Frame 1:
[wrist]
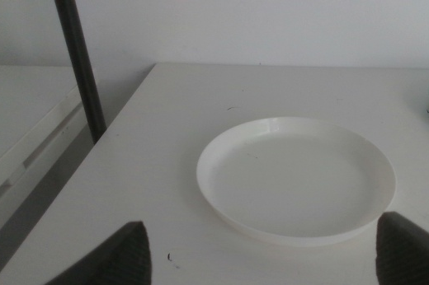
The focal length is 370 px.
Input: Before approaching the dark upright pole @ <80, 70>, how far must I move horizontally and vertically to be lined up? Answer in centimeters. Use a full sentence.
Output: The horizontal and vertical correction to target the dark upright pole @ <80, 70> is 20.0 cm left and 0.3 cm up.
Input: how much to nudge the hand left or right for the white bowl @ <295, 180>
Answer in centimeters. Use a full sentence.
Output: Lining my fingers up with the white bowl @ <295, 180> takes a sideways move of 3.9 cm right.
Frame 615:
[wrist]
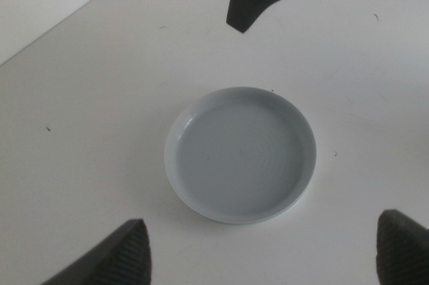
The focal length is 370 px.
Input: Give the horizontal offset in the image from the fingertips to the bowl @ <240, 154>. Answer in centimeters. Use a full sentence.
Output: I need to move sideways to line up with the bowl @ <240, 154>, and the move is 2.1 cm left.
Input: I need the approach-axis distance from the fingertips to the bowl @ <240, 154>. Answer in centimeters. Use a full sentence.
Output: The gripper's remaining advance to be level with the bowl @ <240, 154> is 34.1 cm.
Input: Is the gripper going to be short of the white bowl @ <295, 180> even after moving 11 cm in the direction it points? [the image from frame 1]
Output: yes
